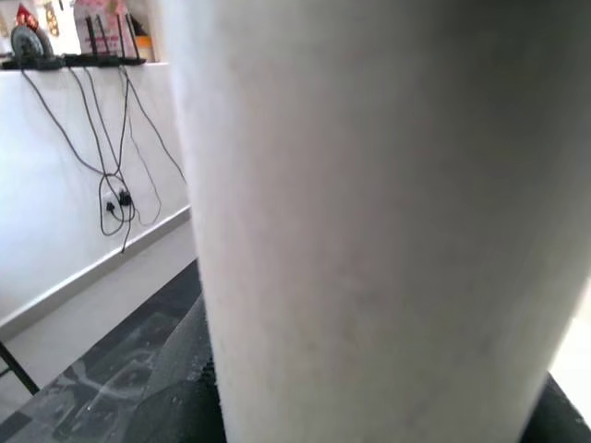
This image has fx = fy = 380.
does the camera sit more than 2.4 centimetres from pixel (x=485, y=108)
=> Yes.
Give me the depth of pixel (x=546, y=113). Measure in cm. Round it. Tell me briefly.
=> 4 centimetres.
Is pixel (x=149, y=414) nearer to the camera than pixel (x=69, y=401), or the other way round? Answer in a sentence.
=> That's pixel (x=149, y=414).
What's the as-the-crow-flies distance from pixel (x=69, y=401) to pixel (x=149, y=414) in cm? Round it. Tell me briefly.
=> Somewhere around 20 centimetres.
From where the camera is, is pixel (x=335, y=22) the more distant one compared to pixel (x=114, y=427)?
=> No.
